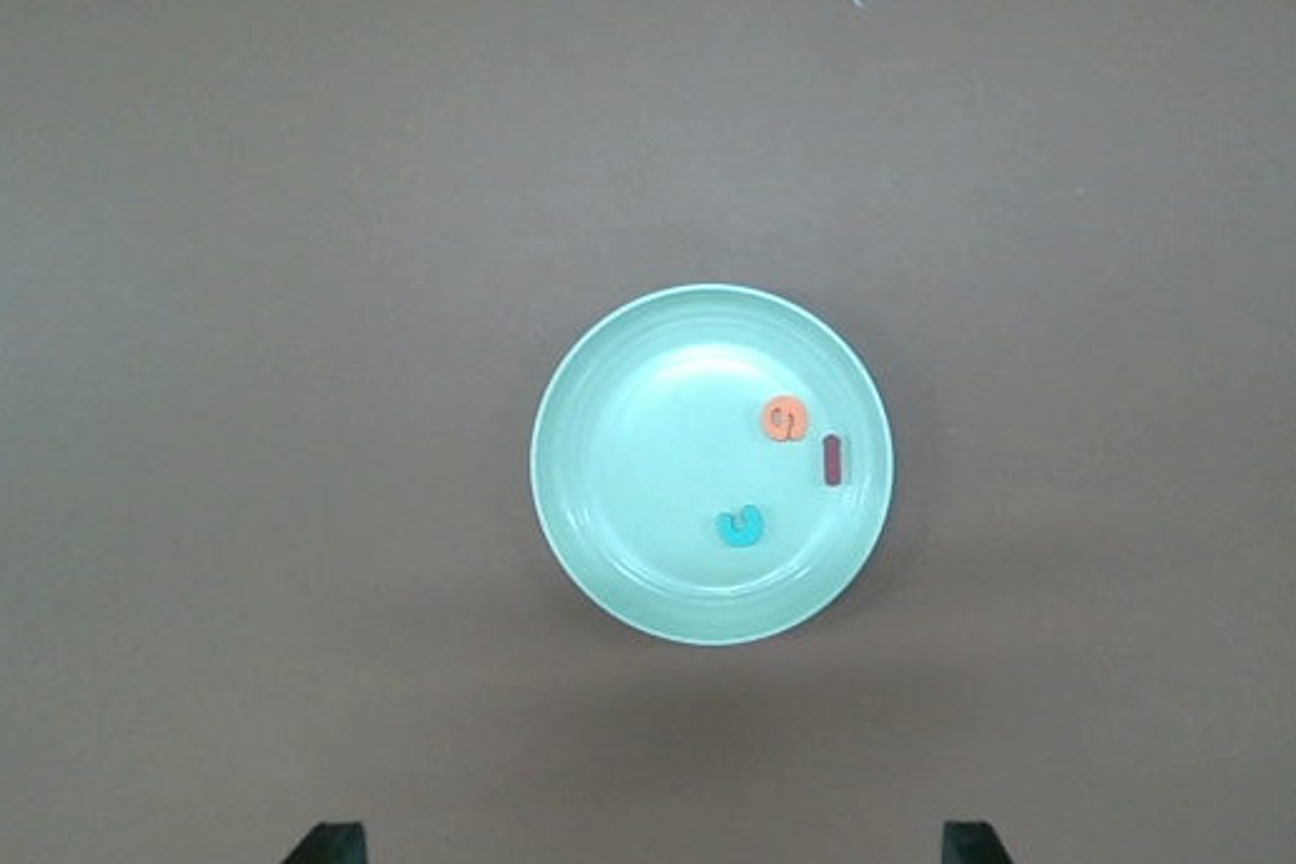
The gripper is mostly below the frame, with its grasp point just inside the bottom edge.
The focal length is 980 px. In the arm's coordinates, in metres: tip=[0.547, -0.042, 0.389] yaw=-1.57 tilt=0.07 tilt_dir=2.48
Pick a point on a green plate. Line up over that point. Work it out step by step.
Green plate: pixel (636, 443)
Spot straight below the gripper: (730, 486)
Error right in the picture ≈ -0.052 m
Error up in the picture ≈ 0.026 m
Picture right, in the arm's axes = (cos(yaw), sin(yaw)) = (cos(-1.57), sin(-1.57)) = (0.001, -1.000)
Picture up, in the arm's axes = (-sin(yaw), cos(yaw)) = (1.000, 0.001)
Move = error right × picture right + error up × picture up = -0.052 × (0.001, -1.000) + 0.026 × (1.000, 0.001) = (0.026, 0.052) m
Goal = tip + move = (0.547, -0.042) + (0.026, 0.052) = (0.573, 0.010) m
Length of the move = √(0.026² + 0.052²) = 0.058 m
Already lined up (within 0.02 m)? 0.058 ≥ 0.02, so no
